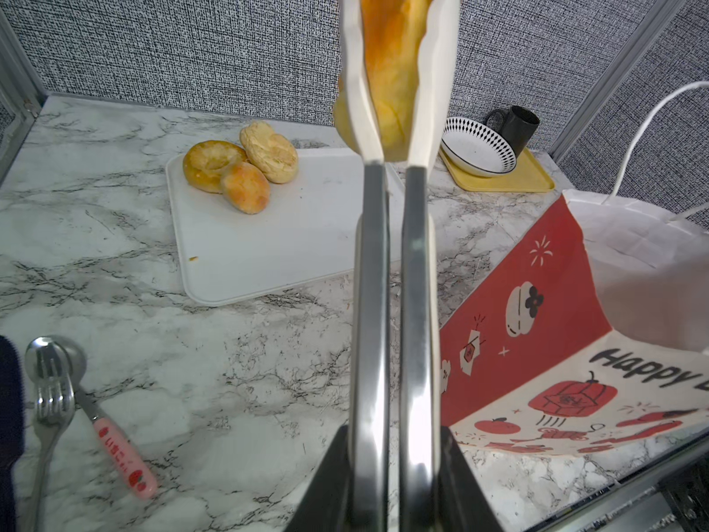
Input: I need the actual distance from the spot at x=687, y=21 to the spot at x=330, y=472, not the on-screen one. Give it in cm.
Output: 100.8 cm
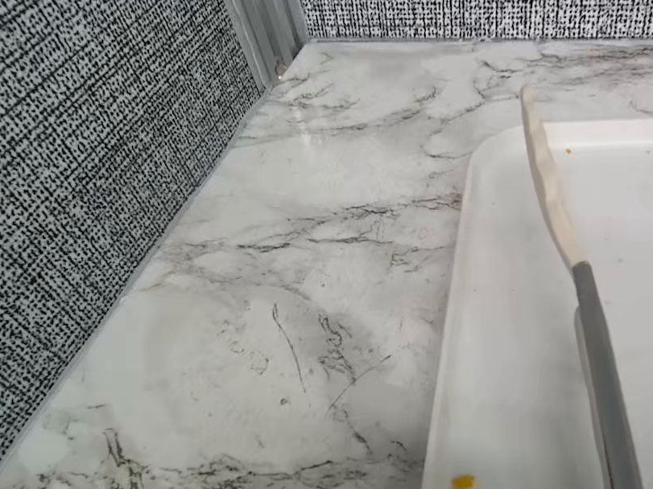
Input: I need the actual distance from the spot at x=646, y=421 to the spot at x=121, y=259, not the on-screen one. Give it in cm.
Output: 32.9 cm
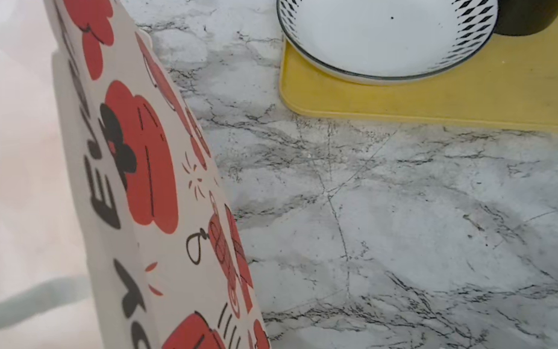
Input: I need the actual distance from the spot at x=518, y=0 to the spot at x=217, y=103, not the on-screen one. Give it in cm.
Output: 30.6 cm
